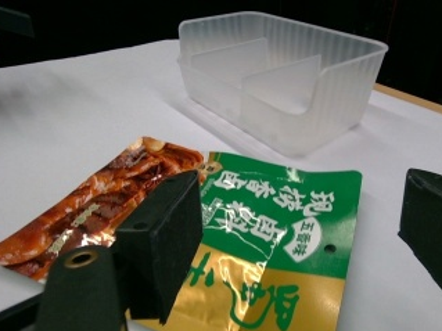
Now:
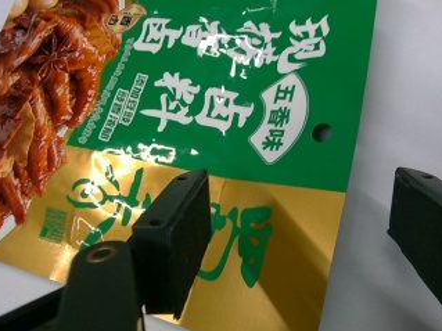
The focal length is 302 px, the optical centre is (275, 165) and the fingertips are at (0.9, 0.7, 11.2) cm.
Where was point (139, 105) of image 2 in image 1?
[214, 215]
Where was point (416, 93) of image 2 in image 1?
[380, 243]
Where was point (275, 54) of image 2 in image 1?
[301, 205]
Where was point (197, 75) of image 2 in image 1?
[253, 206]
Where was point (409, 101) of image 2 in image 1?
[376, 247]
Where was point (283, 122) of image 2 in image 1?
[306, 241]
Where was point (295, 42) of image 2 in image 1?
[314, 201]
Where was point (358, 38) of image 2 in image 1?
[350, 206]
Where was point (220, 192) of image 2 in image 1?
[261, 276]
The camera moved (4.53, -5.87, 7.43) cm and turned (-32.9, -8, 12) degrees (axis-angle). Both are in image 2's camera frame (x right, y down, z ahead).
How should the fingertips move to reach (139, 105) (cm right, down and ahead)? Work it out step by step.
In image 1: (214, 215)
Lens distortion: small
Corrected for the turn = (214, 215) rotated by (32.9, 8, -12) degrees = (248, 44)
Disparity in x = 248 − 139 = 109 px
Pixels from centre = 248 − 275 = -27 px
Depth = (focal length × move right − pixels from centre × move ahead) / disparity = (302 × 4.53 − (-27) × 7.43) / 109 = (1368.06 − (-200.61)) / 109 = 1568.67 / 109 = 14.4 cm
Right of the camera = (x − centre x) × depth / focal length = (139 − 275) × 14.4 / 302 = -6.5 cm
Down from the camera = (y − centre y) × depth / focal length = (105 − 165) × 14.4 / 302 = -2.9 cm
From the fingertips = (right, down, depth) − fingertips = (-6.5, -2.9, 14.4) − (0.9, 0.7, 11.2) = (-7.4, -3.6, 3.2) cm
Would the fingertips close on that exact spot? no
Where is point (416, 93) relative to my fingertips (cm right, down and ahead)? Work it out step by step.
In image 1: (380, 243)
Lens distortion: small
Corrected for the turn = (380, 243) rotated by (32.9, 8, -12) degrees = (433, 33)
Disparity in y = 33 − 93 = -60 px
Pixels from centre = 33 − 165 = -132 px
Depth = (focal length × move down − pixels from centre × move ahead) / disparity = (302 × (-5.87) − (-132) × 7.43) / (-60) = (-1772.74 − (-980.76)) / (-60) = -791.98 / (-60) = 13.2 cm
Right of the camera = (x − centre x) × depth / focal length = (416 − 275) × 13.2 / 302 = 6.2 cm
Down from the camera = (y − centre y) × depth / focal length = (93 − 165) × 13.2 / 302 = -3.1 cm
From the fingertips = (right, down, depth) − fingertips = (6.2, -3.1, 13.2) − (0.9, 0.7, 11.2) = (5.3, -3.8, 2.0) cm
Would the fingertips close on that exact spot? no
